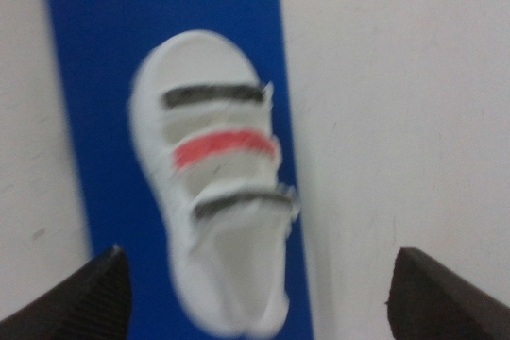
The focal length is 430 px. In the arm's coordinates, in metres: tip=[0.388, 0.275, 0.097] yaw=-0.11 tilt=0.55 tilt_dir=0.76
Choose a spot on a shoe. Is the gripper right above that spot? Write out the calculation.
Shoe: at (218, 208)
Where the gripper would land: (203, 261)
Offset right in the image ≈ 0.004 m
Offset up in the image ≈ 0.022 m
Image right, in the arm's axes = (cos(yaw), sin(yaw)) = (cos(-0.11), sin(-0.11)) = (0.994, -0.110)
Image up, in the arm's axes = (-sin(yaw), cos(yaw)) = (0.110, 0.994)
Move = offset right * image right + offset up * image up = 0.004 * (0.994, -0.110) + 0.022 * (0.110, 0.994) = (0.006, 0.021) m
New position = tip + move = (0.388, 0.275) + (0.006, 0.021) = (0.394, 0.296) m
Length of the move = sqrt(0.006^2 + 0.021^2) = 0.022 m
Lined up (within 0.02 m)? 0.022 >= 0.02, so no
